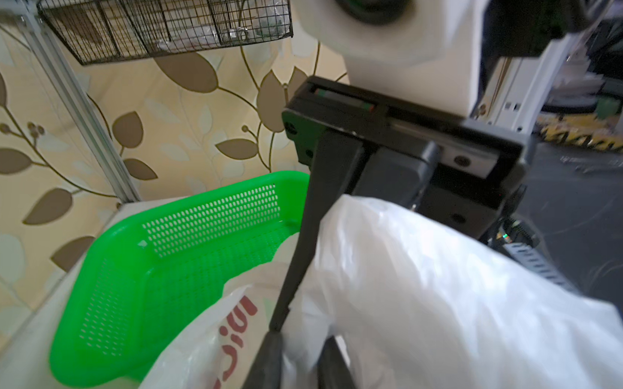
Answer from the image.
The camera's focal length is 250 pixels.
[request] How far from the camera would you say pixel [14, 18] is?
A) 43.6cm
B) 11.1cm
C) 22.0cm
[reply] A
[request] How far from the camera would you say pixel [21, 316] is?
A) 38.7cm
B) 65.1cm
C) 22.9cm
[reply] A
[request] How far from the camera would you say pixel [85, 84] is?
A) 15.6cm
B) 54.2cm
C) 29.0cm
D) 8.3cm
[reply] B
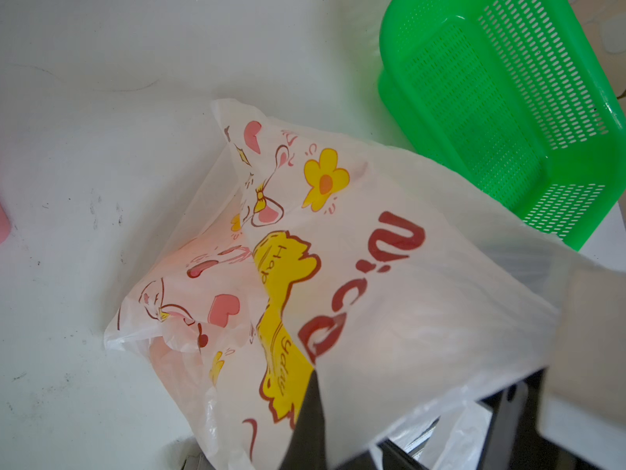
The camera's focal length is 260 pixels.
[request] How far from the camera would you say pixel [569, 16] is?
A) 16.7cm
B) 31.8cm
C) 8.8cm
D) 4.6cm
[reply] B
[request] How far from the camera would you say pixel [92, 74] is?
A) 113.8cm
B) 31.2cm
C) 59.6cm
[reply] B
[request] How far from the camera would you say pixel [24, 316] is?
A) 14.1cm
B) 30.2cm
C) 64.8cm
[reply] B
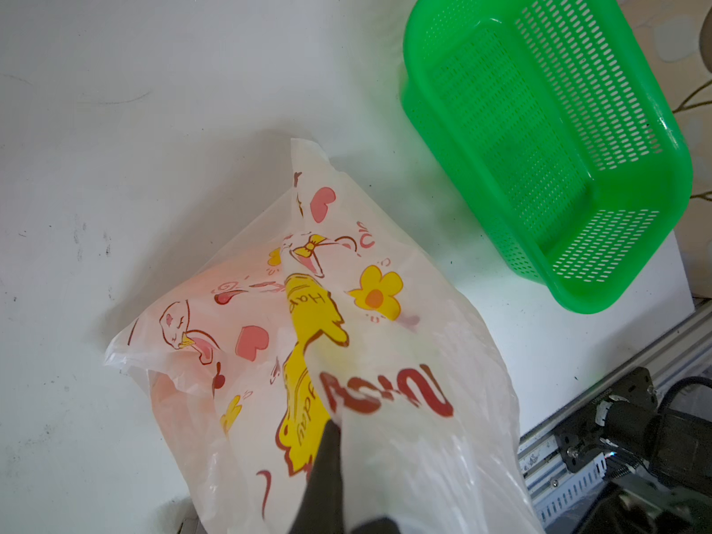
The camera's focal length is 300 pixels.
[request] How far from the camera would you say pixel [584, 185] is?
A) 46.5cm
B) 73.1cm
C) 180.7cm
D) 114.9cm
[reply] A
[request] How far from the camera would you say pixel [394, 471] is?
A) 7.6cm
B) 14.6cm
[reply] A
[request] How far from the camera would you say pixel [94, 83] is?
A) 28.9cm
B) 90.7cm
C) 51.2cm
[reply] A
